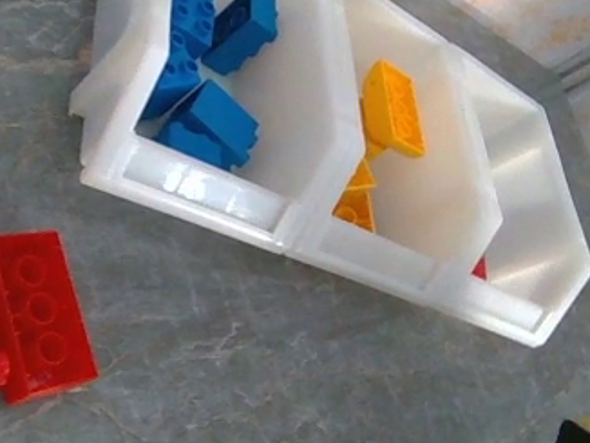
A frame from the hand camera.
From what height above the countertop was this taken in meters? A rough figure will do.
0.27

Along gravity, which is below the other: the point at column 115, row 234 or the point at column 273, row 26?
point at column 115, row 234

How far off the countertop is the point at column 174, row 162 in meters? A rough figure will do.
0.04

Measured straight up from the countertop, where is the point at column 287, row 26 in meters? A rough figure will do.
0.05

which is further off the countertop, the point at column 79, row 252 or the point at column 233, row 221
point at column 233, row 221

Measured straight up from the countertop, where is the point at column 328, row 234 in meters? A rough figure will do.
0.04

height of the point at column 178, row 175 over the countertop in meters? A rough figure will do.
0.04

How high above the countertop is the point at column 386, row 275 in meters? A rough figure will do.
0.04

